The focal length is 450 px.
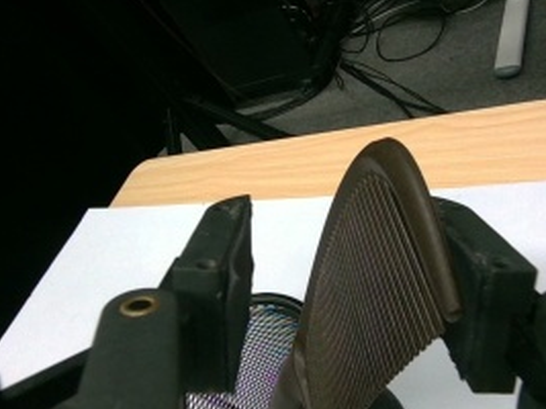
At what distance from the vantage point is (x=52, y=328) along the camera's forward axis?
44.5cm

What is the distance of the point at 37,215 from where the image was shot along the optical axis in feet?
4.079

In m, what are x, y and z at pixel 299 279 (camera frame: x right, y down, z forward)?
(0.020, 0.054, 0.322)

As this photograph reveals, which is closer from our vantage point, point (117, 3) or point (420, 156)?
point (420, 156)

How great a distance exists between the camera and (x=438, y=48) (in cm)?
147.6

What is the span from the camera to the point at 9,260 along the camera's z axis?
46.20 inches

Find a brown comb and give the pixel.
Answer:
[371,307]

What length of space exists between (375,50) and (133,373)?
176.2cm

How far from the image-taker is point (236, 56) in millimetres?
1615

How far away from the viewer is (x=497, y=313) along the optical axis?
0.069 m

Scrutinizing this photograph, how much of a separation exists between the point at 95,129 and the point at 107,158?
0.095m

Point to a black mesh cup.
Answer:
(260, 313)

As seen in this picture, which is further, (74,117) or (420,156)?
(74,117)

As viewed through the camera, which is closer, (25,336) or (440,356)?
(440,356)

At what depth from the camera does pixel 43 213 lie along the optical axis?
4.128 ft

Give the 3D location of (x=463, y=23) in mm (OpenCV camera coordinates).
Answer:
(656, -624, 1489)

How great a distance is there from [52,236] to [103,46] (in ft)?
1.848

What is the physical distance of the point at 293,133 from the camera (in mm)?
1606

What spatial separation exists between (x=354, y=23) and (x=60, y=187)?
1317mm
